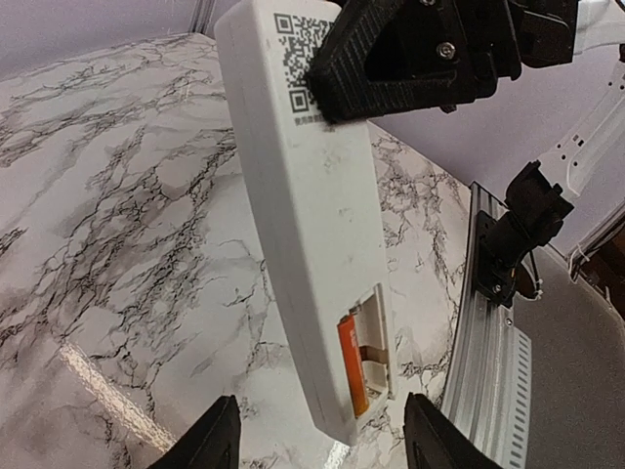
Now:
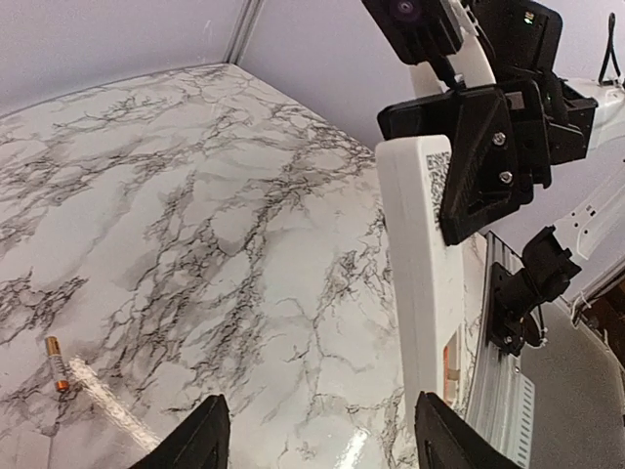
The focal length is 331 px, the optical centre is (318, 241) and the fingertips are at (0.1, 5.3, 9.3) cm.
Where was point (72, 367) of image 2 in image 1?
[2, 315]
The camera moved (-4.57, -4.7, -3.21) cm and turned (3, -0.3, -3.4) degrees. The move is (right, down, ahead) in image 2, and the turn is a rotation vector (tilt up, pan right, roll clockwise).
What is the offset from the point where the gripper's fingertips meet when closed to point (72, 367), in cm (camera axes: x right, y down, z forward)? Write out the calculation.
In image 1: (2, 315)
Lens distortion: too large to triangulate
Depth ~ 18.9 cm
Right of the camera ~ -18.6 cm
Down from the camera ~ 9.5 cm
From the fingertips = (right, down, depth) - fingertips = (-18.6, 9.5, 18.9) - (0.1, 5.3, 9.3) = (-18.7, 4.2, 9.6) cm
Between the fingers? no
